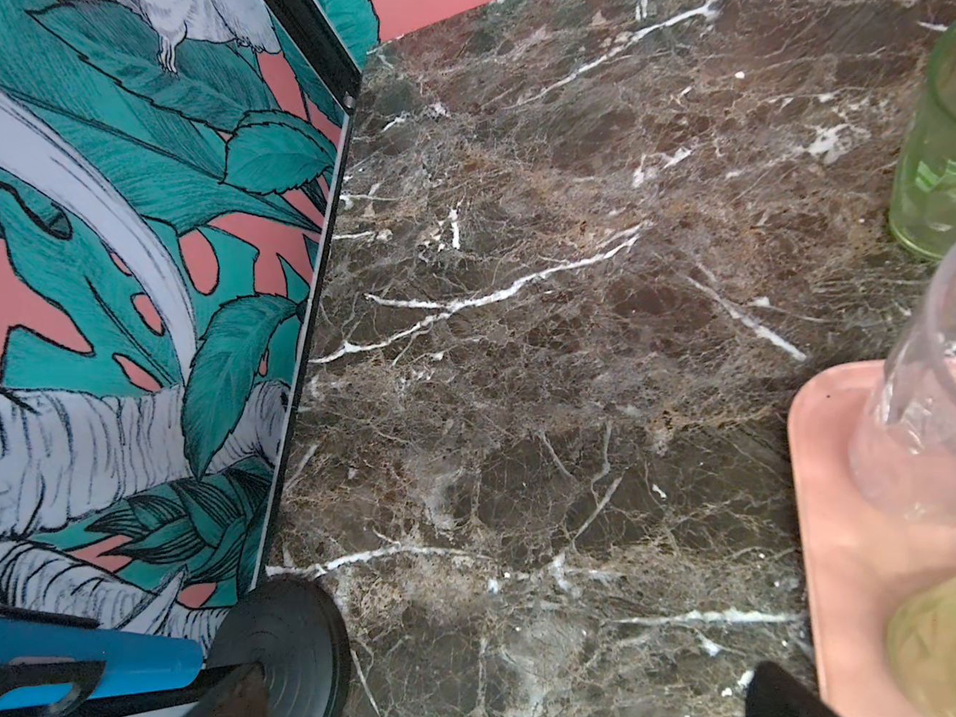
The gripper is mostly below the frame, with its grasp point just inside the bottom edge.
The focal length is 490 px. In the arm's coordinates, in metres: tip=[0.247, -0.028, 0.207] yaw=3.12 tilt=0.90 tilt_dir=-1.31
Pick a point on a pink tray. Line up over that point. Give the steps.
Pink tray: pixel (875, 559)
Spot straight below the gripper: (620, 645)
Offset right in the picture ≈ 0.127 m
Offset up in the picture ≈ 0.036 m
Picture right, in the arm's axes = (cos(yaw), sin(yaw)) = (cos(3.12), sin(3.12)) = (-1.000, 0.022)
Picture up, in the arm's axes = (-sin(yaw), cos(yaw)) = (-0.022, -1.000)
Move = offset right * picture right + offset up * picture up = 0.127 * (-1.000, 0.022) + 0.036 * (-0.022, -1.000) = (-0.128, -0.033) m
New position = tip + move = (0.247, -0.028) + (-0.128, -0.033) = (0.119, -0.061) m
Distance to move = sqrt((-0.128)^2 + (-0.033)^2) = 0.132 m
Lined up before moving (within 0.02 m)? 0.132 >= 0.02, so no
